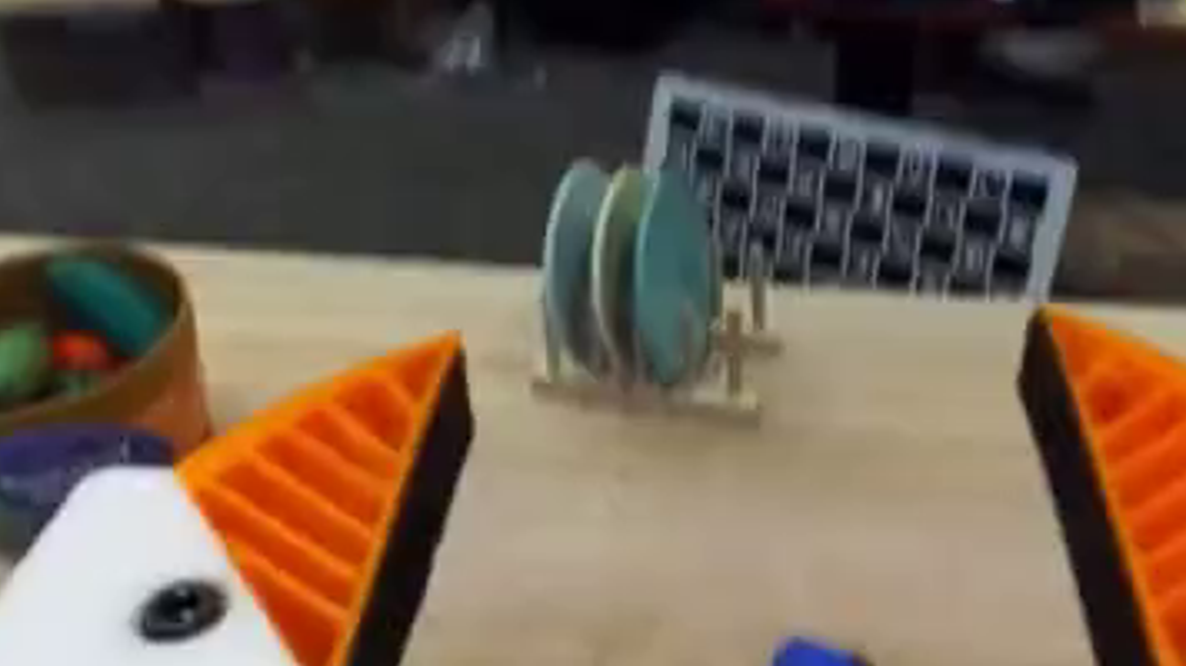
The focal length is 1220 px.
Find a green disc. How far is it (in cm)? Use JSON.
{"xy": [578, 204], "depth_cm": 64.5}
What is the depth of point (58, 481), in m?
0.538
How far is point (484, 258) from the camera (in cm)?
260.1
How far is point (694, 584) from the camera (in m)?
0.563
